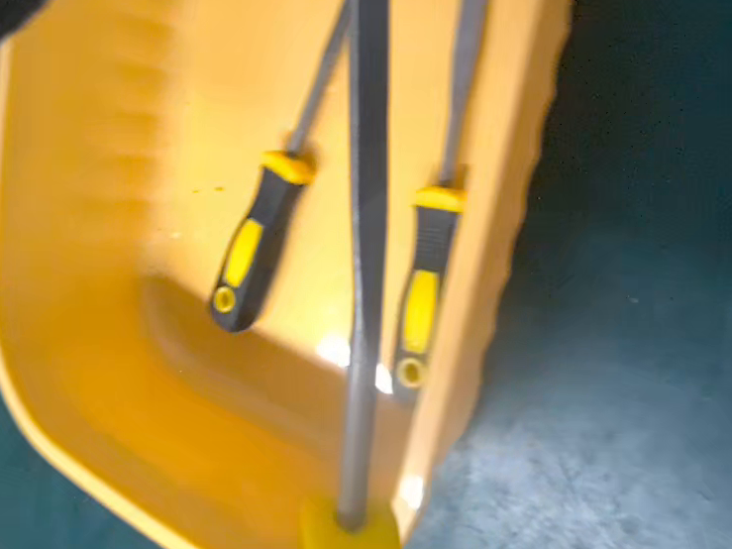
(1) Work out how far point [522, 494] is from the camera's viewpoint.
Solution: approximately 0.201 meters
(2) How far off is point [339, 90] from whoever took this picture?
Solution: approximately 0.218 meters
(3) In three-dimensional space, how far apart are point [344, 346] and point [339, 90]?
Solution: approximately 0.078 meters
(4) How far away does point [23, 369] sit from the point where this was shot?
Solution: approximately 0.206 meters
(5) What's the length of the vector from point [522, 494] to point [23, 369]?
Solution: approximately 0.159 meters
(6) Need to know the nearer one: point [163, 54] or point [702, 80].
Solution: point [702, 80]
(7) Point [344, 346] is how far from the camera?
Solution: approximately 0.222 meters
